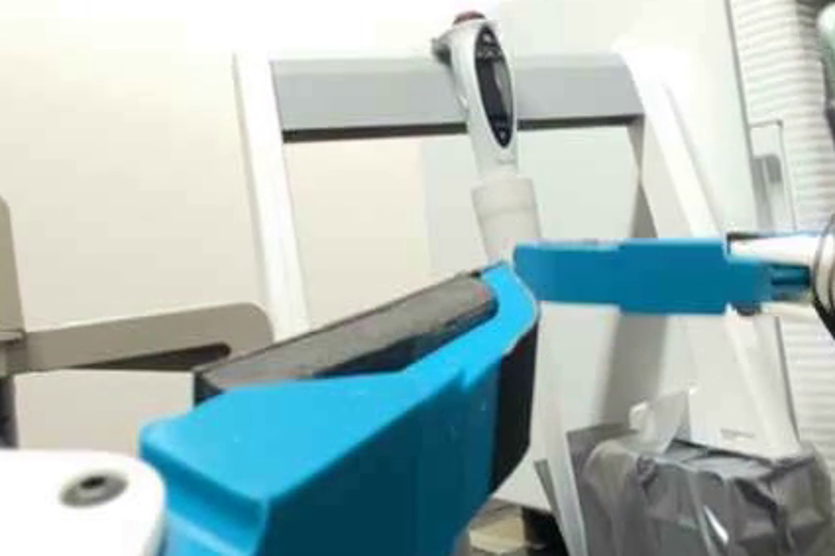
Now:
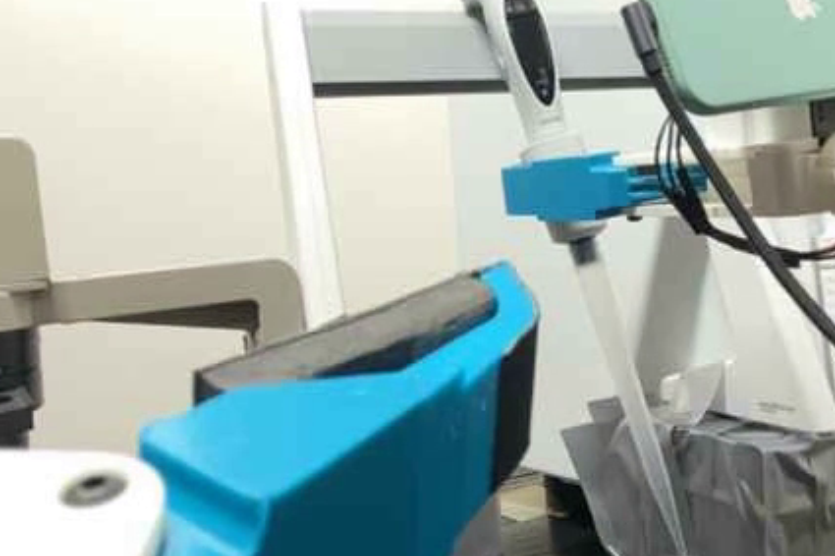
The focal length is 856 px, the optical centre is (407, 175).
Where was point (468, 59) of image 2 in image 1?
[434, 103]
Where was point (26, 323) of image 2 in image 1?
[1, 373]
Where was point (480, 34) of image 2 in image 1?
[447, 78]
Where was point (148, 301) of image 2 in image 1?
[119, 348]
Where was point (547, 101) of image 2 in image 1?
[504, 143]
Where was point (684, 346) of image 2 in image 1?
[650, 377]
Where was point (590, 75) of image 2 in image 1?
[544, 117]
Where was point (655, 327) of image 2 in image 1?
[622, 357]
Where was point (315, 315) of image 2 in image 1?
hidden
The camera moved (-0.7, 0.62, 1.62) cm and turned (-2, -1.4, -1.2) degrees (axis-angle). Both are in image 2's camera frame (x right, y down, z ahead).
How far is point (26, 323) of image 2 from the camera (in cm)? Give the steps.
Same point in image 1: (1, 373)
Lens distortion: small
Without the rotation = (1, 373) rotated by (2, 1.4, 1.2) degrees = (25, 332)
Disparity in y = 332 − 323 = 9 px, too small to triangulate
Depth by eye ≈ 38.0 cm
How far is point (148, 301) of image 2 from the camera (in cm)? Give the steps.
Same point in image 1: (119, 348)
Lens distortion: small
Without the rotation = (119, 348) rotated by (2, 1.4, 1.2) degrees = (141, 310)
Disparity in y = 310 − 301 = 9 px, too small to triangulate
Depth by eye ≈ 40.1 cm
